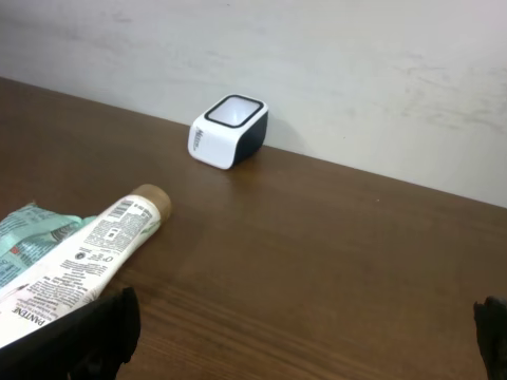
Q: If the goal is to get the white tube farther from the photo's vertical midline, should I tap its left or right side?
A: right
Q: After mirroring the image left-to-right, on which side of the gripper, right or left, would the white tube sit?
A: right
